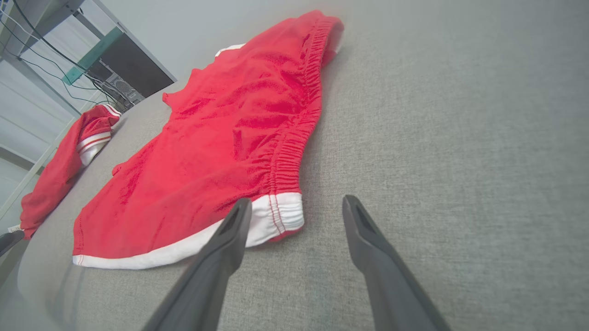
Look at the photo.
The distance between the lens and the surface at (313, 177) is 154 millimetres.
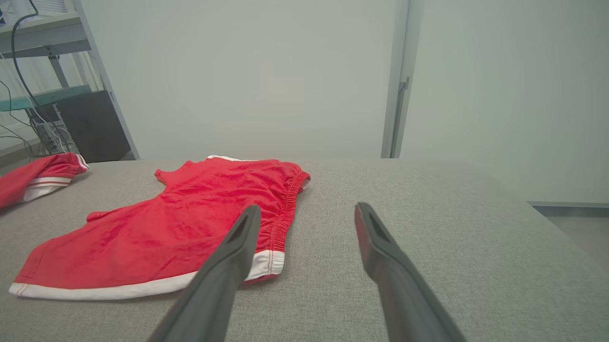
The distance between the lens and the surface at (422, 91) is 717 millimetres.
